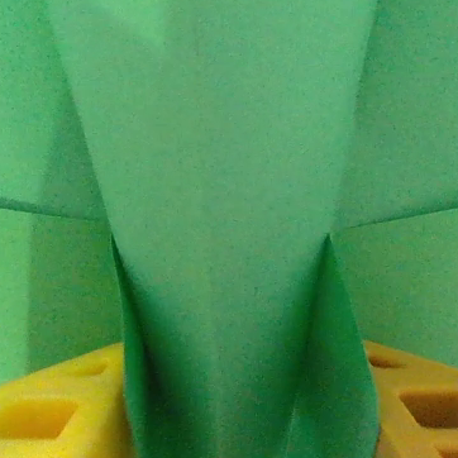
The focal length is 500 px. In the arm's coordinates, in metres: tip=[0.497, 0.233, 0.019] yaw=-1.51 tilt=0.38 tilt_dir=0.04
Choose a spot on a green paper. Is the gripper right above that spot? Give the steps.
Green paper: at (449, 286)
Where the gripper would land: (236, 367)
Gap right in the picture ≈ 0.038 m
Gap up in the picture ≈ 0.016 m
Picture right, in the arm's axes = (cos(yaw), sin(yaw)) = (cos(-1.51), sin(-1.51)) = (0.061, -0.998)
Picture up, in the arm's axes = (-sin(yaw), cos(yaw)) = (0.998, 0.061)
Move = gap right · picture right + gap up · picture up = 0.038 · (0.061, -0.998) + 0.016 · (0.998, 0.061) = (0.018, -0.037) m
Goal = tip + move = (0.497, 0.233) + (0.018, -0.037) = (0.515, 0.196) m
Length of the move = √(0.018² + (-0.037)²) = 0.041 m
Lined up (within 0.02 m)? 0.041 ≥ 0.02, so no
